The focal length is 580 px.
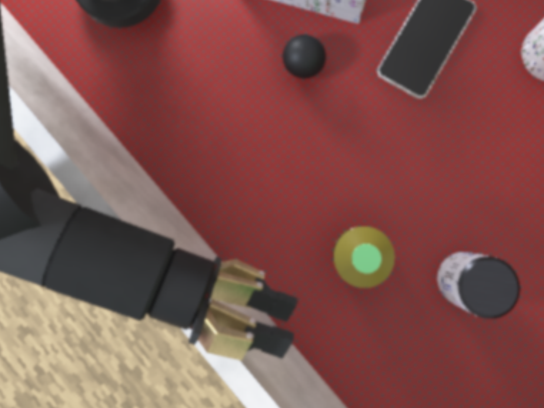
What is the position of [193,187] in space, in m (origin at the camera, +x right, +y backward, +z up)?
(-0.101, -0.765, 0.022)

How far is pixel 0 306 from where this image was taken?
1.521 m

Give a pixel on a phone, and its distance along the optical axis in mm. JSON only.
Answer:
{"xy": [426, 39], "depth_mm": 737}

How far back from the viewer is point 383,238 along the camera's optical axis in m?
0.638

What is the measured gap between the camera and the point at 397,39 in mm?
740

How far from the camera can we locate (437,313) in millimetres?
727

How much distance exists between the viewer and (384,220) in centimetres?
73.9

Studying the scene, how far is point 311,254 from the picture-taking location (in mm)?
746

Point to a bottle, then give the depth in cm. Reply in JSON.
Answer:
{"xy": [363, 257], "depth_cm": 60.4}

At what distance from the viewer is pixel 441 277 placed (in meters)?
0.698

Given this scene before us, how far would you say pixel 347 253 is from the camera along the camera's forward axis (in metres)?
0.629
